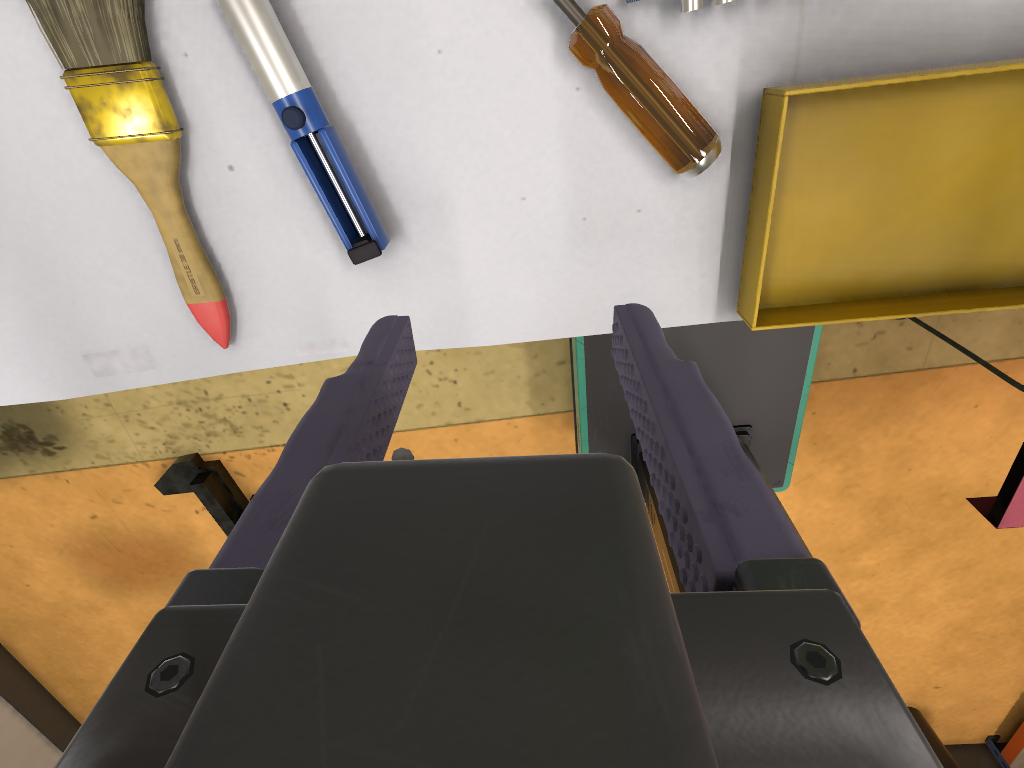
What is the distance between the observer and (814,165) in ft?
0.840

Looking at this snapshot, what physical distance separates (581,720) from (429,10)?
10.59 inches

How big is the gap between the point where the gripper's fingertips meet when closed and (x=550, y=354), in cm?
99.8

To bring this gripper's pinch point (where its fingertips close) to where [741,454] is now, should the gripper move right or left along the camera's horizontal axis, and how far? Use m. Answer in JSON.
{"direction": "right", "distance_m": 0.042}

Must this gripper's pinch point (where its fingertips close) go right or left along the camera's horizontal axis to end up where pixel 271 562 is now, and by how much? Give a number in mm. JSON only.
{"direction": "left", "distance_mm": 19}

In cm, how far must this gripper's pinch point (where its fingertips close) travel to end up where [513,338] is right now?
14.1

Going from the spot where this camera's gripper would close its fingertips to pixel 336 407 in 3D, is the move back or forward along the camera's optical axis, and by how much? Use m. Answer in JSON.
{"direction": "back", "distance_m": 0.048}

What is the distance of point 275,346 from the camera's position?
0.313m

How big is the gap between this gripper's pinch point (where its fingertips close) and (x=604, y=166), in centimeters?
13.6

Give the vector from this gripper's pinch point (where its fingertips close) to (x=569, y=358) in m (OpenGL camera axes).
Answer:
(0.125, 0.040, -0.998)

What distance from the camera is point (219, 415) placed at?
125.7 cm

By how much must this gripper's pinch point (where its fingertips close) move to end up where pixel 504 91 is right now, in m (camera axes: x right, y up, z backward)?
(-0.004, 0.117, -0.076)

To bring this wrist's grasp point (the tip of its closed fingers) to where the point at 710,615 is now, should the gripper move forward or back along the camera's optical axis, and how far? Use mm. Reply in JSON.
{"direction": "back", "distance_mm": 109}

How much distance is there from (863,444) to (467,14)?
1386 millimetres

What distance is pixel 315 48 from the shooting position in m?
0.236

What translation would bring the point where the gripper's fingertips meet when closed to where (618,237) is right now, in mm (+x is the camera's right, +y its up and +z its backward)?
(55, 60, -109)

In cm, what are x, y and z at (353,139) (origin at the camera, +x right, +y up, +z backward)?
(-7.5, 11.6, -25.5)

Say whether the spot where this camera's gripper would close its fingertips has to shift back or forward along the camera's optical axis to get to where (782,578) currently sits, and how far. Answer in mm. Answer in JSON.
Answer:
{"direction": "back", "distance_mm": 95}

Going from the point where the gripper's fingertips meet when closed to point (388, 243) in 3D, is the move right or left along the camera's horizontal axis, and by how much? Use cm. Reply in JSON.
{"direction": "left", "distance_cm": 6.3}

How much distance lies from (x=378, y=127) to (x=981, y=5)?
10.39 inches
